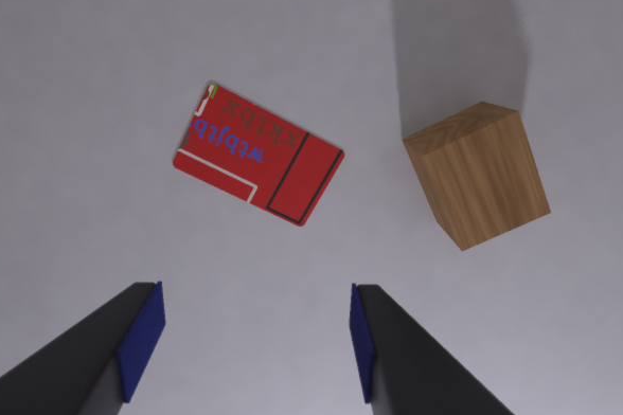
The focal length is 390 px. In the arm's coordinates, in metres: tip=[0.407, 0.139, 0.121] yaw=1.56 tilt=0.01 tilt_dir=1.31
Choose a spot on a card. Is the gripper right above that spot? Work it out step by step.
Card: at (256, 156)
Spot straight below the gripper: (270, 189)
Error right in the image ~ -0.008 m
Error up in the image ~ 0.020 m
Image right, in the arm's axes = (cos(yaw), sin(yaw)) = (cos(1.56), sin(1.56)) = (0.011, 1.000)
Image up, in the arm's axes = (-sin(yaw), cos(yaw)) = (-1.000, 0.011)
Move = error right * image right + error up * image up = -0.008 * (0.011, 1.000) + 0.020 * (-1.000, 0.011) = (-0.020, -0.008) m
Goal = tip + move = (0.407, 0.139) + (-0.020, -0.008) = (0.387, 0.131) m
Length of the move = sqrt((-0.020)**2 + (-0.008)**2) = 0.022 m
Lined up (within 0.02 m)? 0.022 >= 0.02, so no
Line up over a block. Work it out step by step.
Block: at (478, 174)
Spot straight below the gripper: (270, 189)
Error right in the image ~ 0.104 m
Error up in the image ~ 0.021 m
Image right, in the arm's axes = (cos(yaw), sin(yaw)) = (cos(1.56), sin(1.56)) = (0.011, 1.000)
Image up, in the arm's axes = (-sin(yaw), cos(yaw)) = (-1.000, 0.011)
Move = error right * image right + error up * image up = 0.104 * (0.011, 1.000) + 0.021 * (-1.000, 0.011) = (-0.020, 0.104) m
Goal = tip + move = (0.407, 0.139) + (-0.020, 0.104) = (0.387, 0.243) m
Length of the move = sqrt((-0.020)**2 + 0.104**2) = 0.106 m
Lined up before the move (within 0.02 m)? 0.106 >= 0.02, so no
